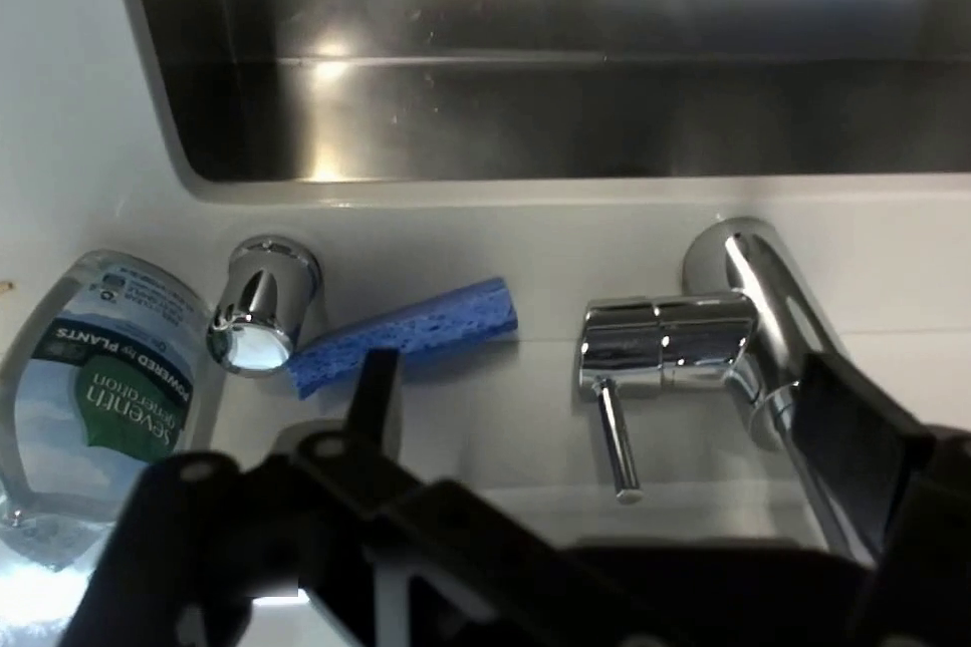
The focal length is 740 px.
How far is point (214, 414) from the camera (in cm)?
38.5
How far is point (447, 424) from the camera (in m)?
0.388
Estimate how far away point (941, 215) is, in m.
0.388
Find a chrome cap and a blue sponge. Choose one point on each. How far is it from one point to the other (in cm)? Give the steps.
Chrome cap: at (265, 301), depth ≈ 35.0 cm
Blue sponge: at (409, 332), depth ≈ 34.2 cm
Difference across the image ≈ 7.0 cm
Depth difference = 35.0 - 34.2 = 0.8 cm
Distance = √(difference across the image² + depth difference²) = √(7.0² + 0.8²) = 7.0 cm
